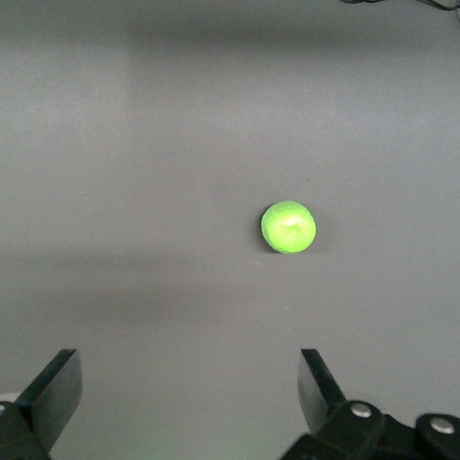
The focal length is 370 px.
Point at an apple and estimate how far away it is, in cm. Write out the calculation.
Pixel: (287, 227)
Edges: (279, 201), (296, 252)
Size in the image = sqrt((296 - 279)^2 + (252 - 201)^2) = 54 px
Actual size ≈ 7.6 cm
Depth = focal length * actual size / size in the image = 370 * 7.6 / 54 = 52.1 cm
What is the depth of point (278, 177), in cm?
55.4
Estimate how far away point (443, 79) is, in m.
0.519
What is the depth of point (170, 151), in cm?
55.1
